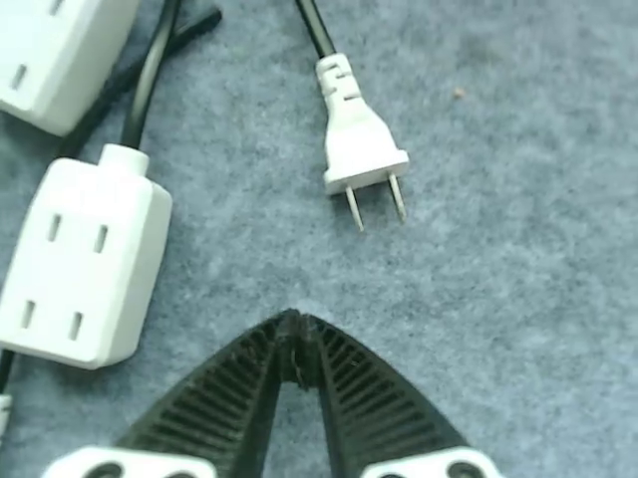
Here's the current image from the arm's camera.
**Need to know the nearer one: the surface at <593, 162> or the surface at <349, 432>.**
Going with the surface at <349, 432>.

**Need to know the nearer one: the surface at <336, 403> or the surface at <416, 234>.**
Going with the surface at <336, 403>.

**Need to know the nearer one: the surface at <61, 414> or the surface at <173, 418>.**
Going with the surface at <173, 418>.

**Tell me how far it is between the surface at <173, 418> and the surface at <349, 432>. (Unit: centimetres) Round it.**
About 3 cm apart.

